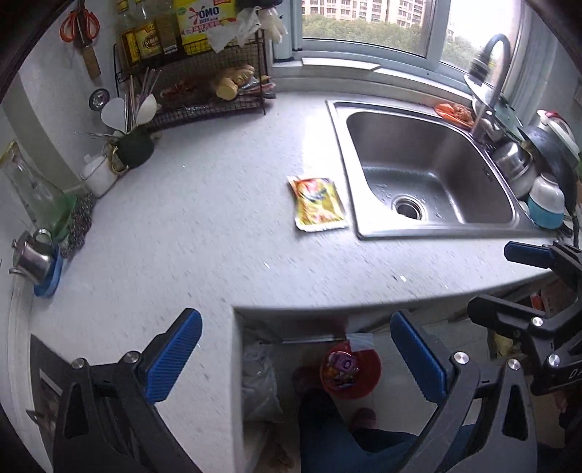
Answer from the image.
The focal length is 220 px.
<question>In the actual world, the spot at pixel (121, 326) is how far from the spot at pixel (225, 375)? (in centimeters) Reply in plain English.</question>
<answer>It comes to 15.8 cm.</answer>
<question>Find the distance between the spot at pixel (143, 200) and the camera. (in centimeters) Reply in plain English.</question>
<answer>Roughly 31.6 cm from the viewpoint.</answer>
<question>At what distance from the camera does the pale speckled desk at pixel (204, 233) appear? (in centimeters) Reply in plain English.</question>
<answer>It's roughly 27.9 cm from the lens.</answer>
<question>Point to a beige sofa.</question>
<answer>This photo doesn't show any beige sofa.</answer>
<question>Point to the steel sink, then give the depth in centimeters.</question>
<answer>(429, 175), 57.4 cm</answer>
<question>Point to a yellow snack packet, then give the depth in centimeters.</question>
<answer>(317, 203), 29.3 cm</answer>
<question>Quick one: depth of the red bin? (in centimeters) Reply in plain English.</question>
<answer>Looks like 75.5 cm.</answer>
